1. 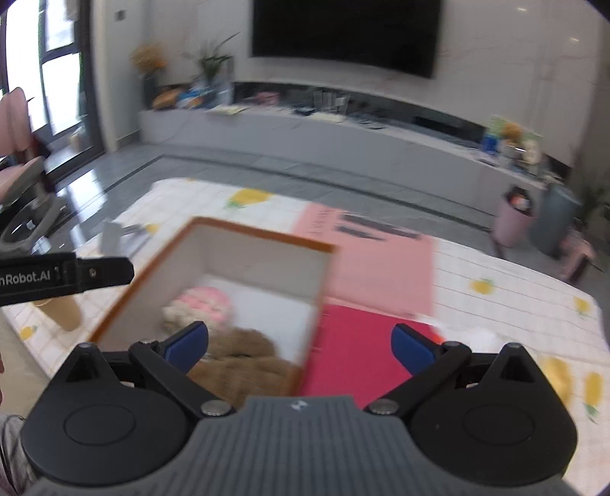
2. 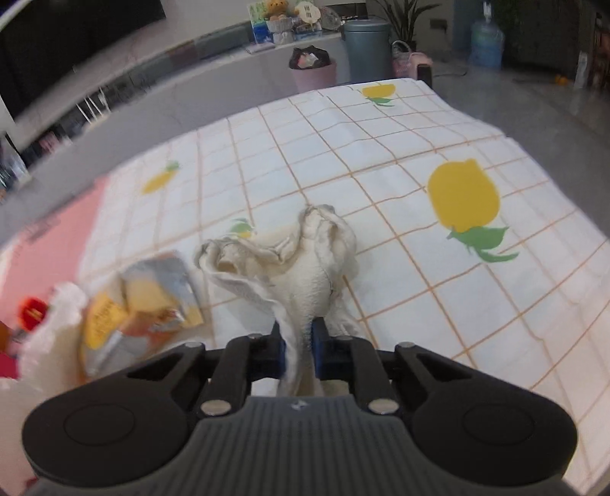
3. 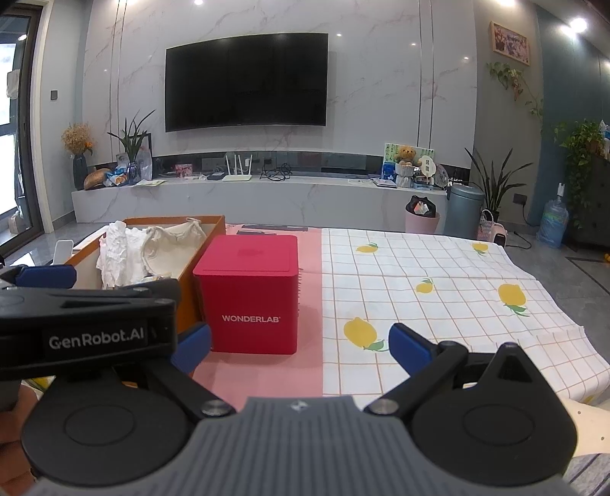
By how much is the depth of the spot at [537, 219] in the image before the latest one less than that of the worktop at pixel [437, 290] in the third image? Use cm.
30.5 cm
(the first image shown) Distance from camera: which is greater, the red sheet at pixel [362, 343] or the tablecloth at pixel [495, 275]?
the tablecloth
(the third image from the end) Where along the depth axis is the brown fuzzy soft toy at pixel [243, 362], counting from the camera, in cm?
28.6 cm
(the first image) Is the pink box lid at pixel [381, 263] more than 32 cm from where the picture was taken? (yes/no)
yes
